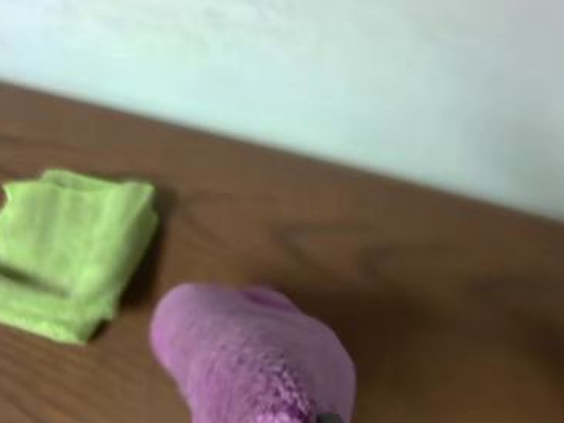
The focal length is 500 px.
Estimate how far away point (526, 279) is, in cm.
46.8
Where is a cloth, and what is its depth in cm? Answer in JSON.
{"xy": [48, 272], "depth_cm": 44.4}
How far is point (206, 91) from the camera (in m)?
0.55
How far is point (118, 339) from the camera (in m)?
0.46
